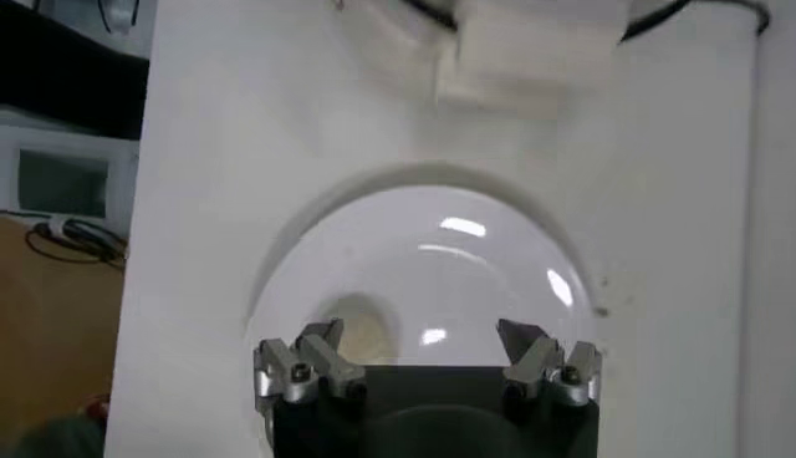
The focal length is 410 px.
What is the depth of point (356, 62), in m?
0.37
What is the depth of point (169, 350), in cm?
35.0
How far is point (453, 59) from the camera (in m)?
0.29
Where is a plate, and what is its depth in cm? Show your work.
Pixel: (423, 261)
Edge pixels: (273, 275), (577, 275)
Span in pixels = 577 - 273 = 304 px
Real span ≈ 27.2 cm
Distance from the camera = focal length * real span / span in pixels = 410 * 27.2 / 304 = 36.7 cm
